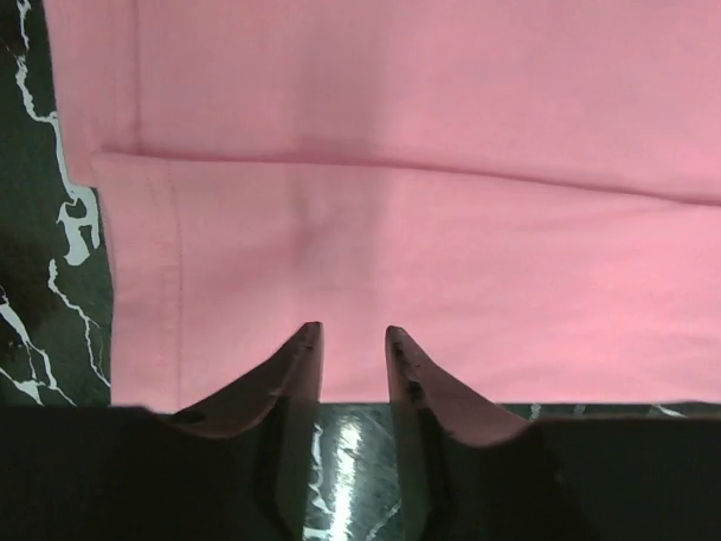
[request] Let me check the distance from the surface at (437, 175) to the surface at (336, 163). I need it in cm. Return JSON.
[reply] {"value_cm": 3.6}
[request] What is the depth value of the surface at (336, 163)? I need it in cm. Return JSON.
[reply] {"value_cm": 15.9}
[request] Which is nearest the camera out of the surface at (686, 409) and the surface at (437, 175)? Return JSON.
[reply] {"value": "surface at (437, 175)"}
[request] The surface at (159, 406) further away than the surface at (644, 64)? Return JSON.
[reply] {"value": true}
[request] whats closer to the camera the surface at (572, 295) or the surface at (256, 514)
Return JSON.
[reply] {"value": "surface at (256, 514)"}
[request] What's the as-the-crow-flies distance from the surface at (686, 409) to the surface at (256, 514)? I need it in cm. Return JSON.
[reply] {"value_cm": 24.3}
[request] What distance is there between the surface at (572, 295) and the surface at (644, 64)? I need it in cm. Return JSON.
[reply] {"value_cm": 8.7}
